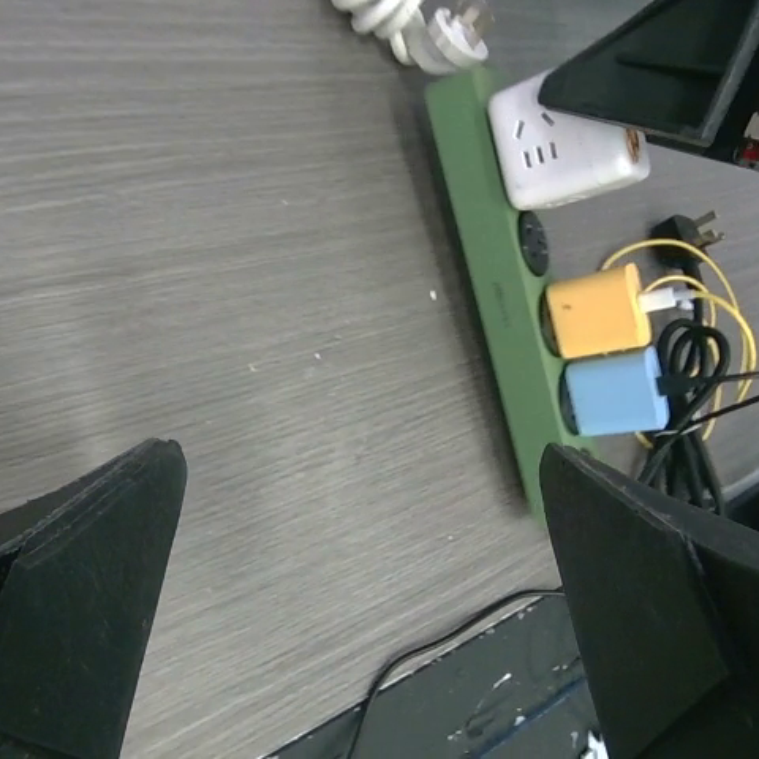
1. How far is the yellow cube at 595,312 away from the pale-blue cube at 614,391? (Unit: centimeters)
Approximately 4 centimeters
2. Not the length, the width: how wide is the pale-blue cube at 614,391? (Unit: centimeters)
Approximately 5 centimeters
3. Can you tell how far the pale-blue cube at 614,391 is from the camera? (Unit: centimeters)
Approximately 32 centimeters
